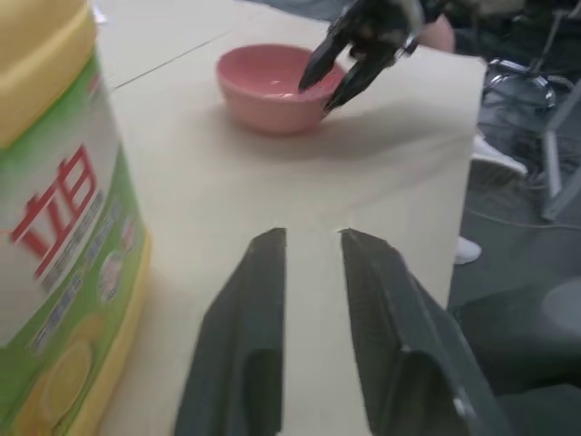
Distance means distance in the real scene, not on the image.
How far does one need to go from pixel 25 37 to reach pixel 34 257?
0.065 metres

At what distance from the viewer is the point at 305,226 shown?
0.965 feet

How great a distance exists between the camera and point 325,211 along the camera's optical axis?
0.310 m

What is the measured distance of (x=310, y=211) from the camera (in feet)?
1.011

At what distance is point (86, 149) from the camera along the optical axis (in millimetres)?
134

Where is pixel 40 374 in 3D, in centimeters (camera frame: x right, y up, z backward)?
(-8.6, -5.4, -12.2)

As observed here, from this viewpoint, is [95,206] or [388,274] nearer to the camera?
[388,274]

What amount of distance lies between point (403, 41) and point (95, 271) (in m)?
0.314

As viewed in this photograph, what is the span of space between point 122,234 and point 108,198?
0.024 metres

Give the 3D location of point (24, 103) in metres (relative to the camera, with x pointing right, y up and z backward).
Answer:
(-0.075, 0.033, -0.100)

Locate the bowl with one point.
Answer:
(269, 86)

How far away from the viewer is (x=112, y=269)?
0.165 meters

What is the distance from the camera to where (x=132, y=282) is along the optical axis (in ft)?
0.617

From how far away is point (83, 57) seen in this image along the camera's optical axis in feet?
0.405

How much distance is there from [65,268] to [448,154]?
0.373m

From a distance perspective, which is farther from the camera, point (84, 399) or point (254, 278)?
point (84, 399)

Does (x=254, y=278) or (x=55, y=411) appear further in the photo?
(x=55, y=411)

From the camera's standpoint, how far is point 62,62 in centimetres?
11.2
